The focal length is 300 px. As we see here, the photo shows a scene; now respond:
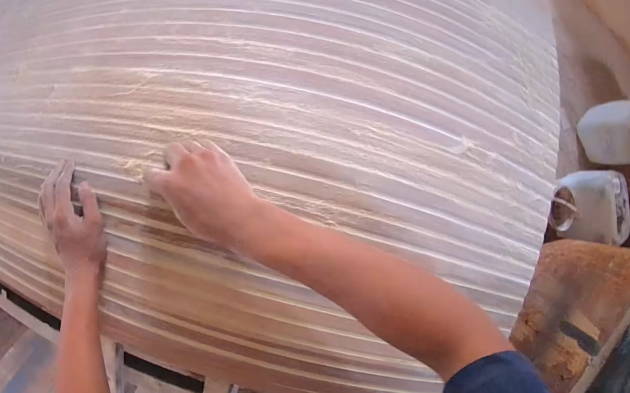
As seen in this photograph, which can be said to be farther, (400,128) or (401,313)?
(400,128)

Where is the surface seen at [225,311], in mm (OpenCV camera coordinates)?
(-103, 135, 328)

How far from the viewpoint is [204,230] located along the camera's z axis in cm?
25.8

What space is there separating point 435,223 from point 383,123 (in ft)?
0.416

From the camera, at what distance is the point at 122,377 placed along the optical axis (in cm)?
37.4

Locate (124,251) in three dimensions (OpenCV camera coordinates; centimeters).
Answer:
(-23.7, 6.5, 32.3)

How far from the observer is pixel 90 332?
246mm

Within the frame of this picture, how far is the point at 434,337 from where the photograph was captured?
0.722 ft

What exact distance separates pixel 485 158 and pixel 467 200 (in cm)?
6.1

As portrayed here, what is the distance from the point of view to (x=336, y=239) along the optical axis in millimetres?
251

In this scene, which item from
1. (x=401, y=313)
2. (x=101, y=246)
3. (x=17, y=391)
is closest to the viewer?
(x=401, y=313)

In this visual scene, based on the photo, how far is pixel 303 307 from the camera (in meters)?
0.332

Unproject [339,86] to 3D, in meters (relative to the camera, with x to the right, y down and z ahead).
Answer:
(0.031, -0.124, 0.327)

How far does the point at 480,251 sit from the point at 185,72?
0.418 metres

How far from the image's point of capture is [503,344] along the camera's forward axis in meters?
0.209

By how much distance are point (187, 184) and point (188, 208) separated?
0.022 metres

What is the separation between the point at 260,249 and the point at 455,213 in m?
0.232

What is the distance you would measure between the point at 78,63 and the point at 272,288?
16.46 inches

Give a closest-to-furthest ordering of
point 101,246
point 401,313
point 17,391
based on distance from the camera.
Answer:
1. point 401,313
2. point 101,246
3. point 17,391

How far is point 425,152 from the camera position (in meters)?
0.333

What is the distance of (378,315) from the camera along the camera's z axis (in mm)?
233

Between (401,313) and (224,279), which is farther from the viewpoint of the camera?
(224,279)
